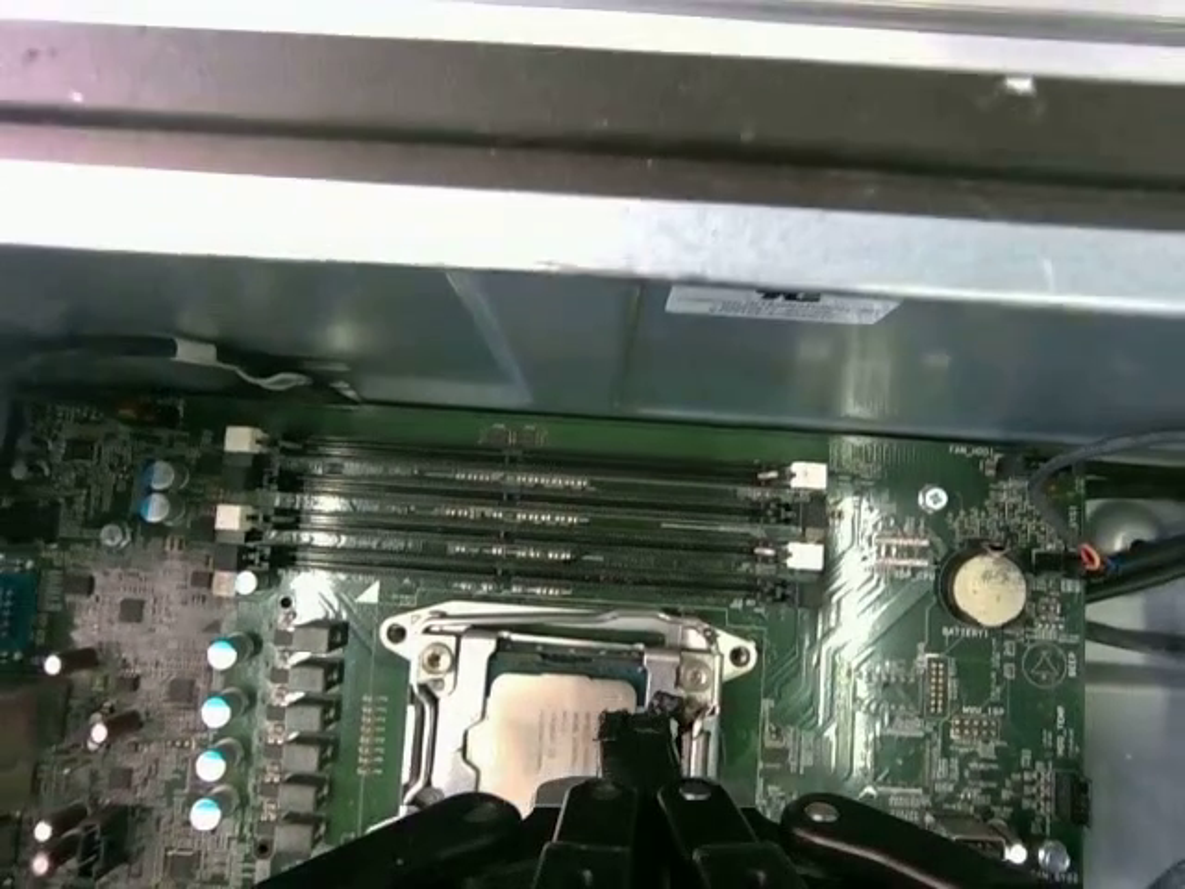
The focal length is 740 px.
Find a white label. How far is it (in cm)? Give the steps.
Pixel: (689, 300)
Opposite edges: (667, 299), (887, 313)
Apparent size = √((887 - 667)² + (313 - 299)²) = 220 px
Physical size ≈ 3.0 cm
Depth = focal length × physical size / apparent size = 740 × 3.0 / 220 = 10.1 cm
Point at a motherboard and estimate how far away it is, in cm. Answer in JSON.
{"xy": [293, 625], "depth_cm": 20.3}
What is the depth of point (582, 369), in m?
0.149
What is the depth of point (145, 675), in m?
0.203
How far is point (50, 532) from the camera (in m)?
0.204
